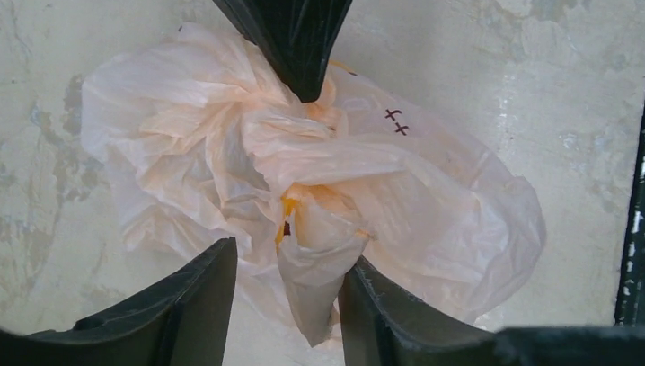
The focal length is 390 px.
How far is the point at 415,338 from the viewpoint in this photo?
0.063 m

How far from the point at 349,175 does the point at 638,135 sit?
312mm

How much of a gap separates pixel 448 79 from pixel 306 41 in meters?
0.207

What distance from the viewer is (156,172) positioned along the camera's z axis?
0.222m

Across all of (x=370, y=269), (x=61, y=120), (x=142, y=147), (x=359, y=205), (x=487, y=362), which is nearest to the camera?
(x=487, y=362)

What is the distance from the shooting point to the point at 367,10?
35.0cm

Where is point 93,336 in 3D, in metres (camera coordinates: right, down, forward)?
(-0.035, 0.024, 0.057)

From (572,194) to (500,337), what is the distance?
0.355 metres

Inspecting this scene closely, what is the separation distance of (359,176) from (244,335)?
265 millimetres

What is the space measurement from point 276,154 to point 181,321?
0.279 feet

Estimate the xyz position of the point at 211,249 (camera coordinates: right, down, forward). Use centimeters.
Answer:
(-3.8, 2.2, 12.9)

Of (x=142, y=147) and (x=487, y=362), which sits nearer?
(x=487, y=362)

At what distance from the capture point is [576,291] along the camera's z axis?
1.088 ft

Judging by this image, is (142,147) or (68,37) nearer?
(142,147)

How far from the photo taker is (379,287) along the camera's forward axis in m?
0.097

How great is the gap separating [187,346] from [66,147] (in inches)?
14.90

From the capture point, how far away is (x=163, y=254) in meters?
0.363

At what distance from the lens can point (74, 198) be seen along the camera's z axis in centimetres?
37.4

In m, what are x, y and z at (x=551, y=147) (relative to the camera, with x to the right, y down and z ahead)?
(0.194, -0.031, 0.335)

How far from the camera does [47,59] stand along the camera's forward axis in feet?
1.244

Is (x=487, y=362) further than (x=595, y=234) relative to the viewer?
No

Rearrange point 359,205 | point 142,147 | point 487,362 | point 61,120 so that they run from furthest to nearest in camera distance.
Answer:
point 61,120, point 142,147, point 359,205, point 487,362

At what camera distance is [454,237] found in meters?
0.169
